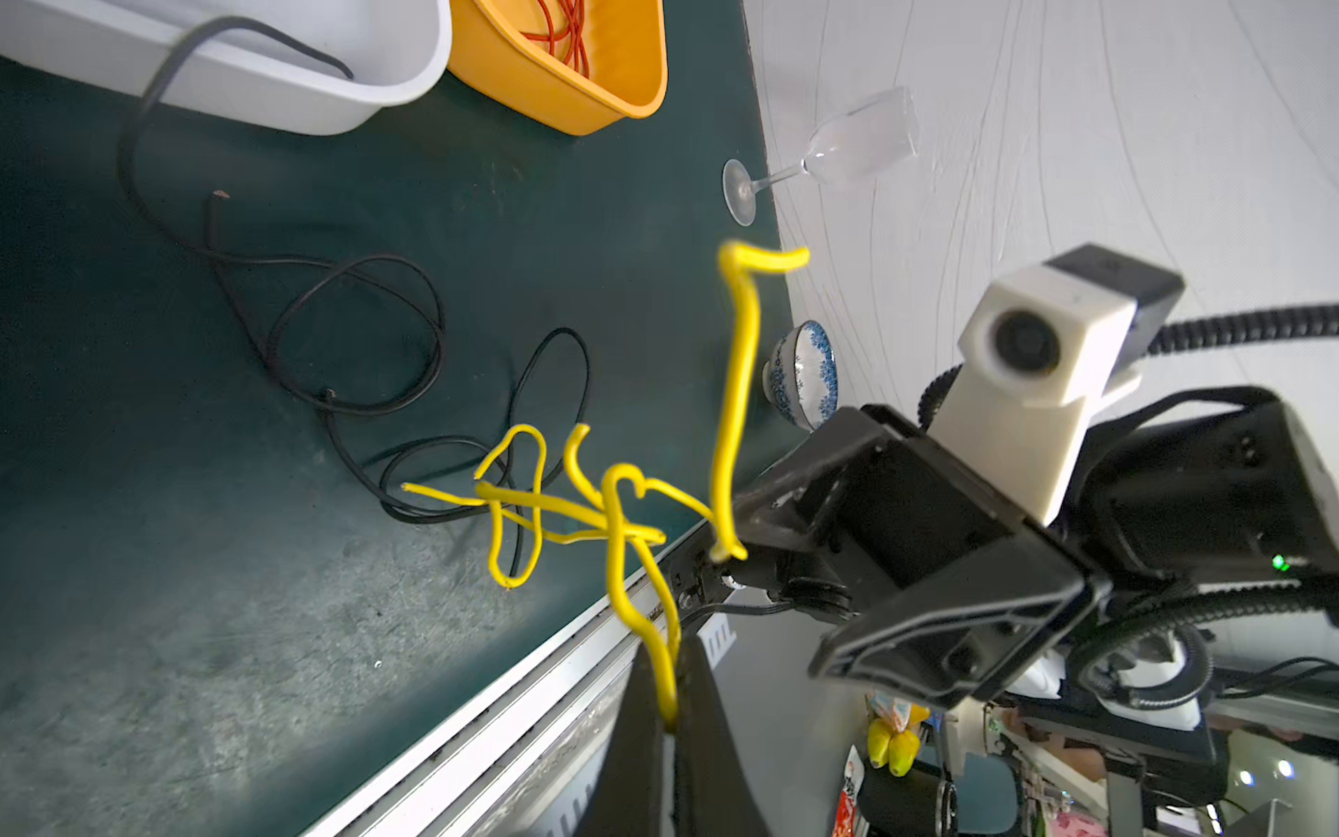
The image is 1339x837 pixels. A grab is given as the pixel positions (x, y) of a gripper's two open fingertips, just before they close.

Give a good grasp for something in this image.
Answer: [[400, 340], [459, 352]]

